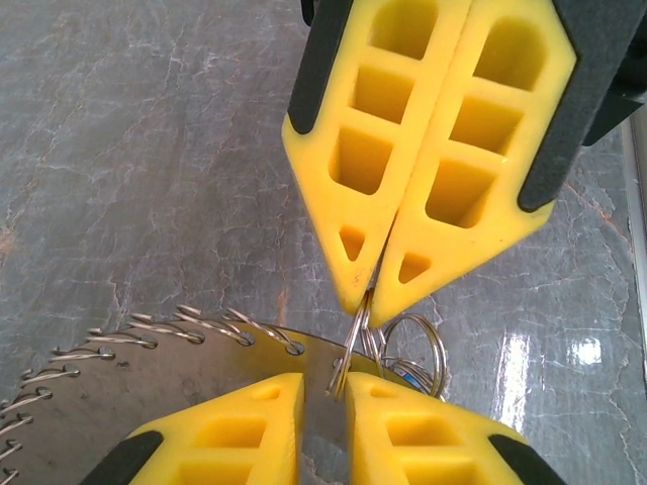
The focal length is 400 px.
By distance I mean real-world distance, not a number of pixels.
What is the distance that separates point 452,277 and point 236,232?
18.6cm

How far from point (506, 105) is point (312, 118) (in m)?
0.033

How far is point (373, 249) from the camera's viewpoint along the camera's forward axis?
7.3 centimetres

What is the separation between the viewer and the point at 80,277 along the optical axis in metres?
0.222

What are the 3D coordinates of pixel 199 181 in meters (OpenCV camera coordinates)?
(-0.079, -0.041, 0.263)

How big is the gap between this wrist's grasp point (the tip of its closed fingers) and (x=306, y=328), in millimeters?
117

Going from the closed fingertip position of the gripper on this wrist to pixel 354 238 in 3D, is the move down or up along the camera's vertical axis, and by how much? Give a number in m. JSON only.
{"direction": "up", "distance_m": 0.036}

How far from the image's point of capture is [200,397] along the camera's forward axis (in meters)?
0.116

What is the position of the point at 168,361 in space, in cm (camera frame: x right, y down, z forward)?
(-4.3, 3.4, 11.4)

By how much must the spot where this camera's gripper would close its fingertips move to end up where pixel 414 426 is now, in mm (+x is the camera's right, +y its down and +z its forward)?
(16, -1, -22)

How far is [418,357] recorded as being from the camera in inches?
8.00

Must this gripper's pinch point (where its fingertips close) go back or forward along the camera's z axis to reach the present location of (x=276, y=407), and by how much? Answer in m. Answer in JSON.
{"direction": "back", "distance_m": 0.021}

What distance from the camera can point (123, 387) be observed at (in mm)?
112

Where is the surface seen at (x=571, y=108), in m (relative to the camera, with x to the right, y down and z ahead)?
(0.042, -0.022, 0.065)

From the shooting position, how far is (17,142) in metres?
0.278

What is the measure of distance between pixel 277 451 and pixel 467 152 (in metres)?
0.058

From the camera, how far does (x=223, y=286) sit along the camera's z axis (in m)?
0.222

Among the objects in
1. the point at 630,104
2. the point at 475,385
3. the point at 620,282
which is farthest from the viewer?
the point at 620,282

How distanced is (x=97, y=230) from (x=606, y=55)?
25.3 cm

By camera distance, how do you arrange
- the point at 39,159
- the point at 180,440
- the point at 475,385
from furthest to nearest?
the point at 39,159 → the point at 475,385 → the point at 180,440

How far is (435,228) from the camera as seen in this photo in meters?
0.071

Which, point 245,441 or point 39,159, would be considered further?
point 39,159

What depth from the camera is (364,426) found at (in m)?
0.067

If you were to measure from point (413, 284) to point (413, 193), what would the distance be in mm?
17

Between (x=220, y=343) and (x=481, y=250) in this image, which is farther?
(x=220, y=343)

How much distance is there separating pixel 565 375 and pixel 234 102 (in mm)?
282
